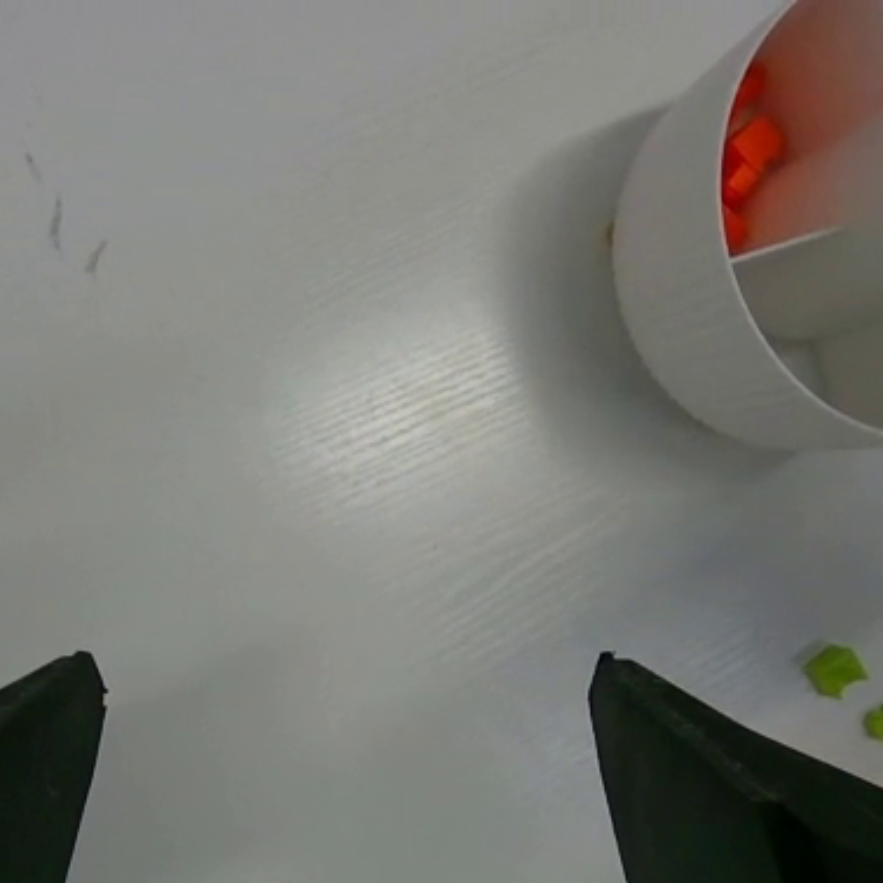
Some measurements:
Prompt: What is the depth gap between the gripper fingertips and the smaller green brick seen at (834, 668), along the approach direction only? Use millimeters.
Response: The smaller green brick seen at (834, 668): 129mm.

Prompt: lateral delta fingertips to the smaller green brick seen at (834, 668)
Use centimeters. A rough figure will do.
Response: 20cm right.

